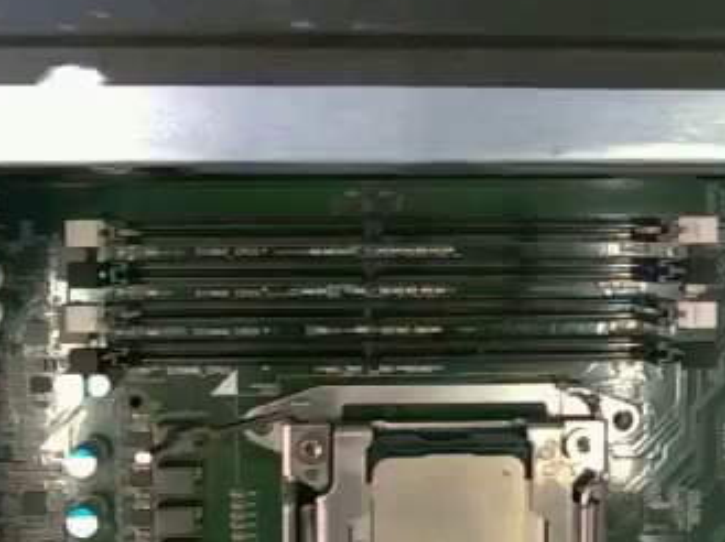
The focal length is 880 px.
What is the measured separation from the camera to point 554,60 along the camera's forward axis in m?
0.077

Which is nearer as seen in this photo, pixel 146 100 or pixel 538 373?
pixel 146 100

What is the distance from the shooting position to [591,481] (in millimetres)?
231

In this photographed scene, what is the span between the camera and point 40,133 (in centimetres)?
7.4

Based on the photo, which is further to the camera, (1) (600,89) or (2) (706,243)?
(2) (706,243)

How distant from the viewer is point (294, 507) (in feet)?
0.733

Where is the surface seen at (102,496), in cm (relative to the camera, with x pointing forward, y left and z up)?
(22.5, 6.8, -5.9)

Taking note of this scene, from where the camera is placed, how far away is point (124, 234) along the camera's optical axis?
0.728 ft

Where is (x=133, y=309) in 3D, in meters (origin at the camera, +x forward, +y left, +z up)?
(0.223, 0.059, -0.010)

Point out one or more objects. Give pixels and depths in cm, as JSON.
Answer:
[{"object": "cpu", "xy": [450, 518], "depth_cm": 22.3}]

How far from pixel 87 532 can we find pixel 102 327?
5.4 centimetres

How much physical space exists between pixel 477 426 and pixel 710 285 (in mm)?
72

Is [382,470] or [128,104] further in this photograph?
[382,470]

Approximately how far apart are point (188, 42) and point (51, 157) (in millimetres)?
15

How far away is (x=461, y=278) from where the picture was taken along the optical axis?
0.228 meters

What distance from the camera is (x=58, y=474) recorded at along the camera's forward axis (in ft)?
0.734

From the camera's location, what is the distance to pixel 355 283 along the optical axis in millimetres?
226

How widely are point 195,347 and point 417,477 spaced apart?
0.066 metres
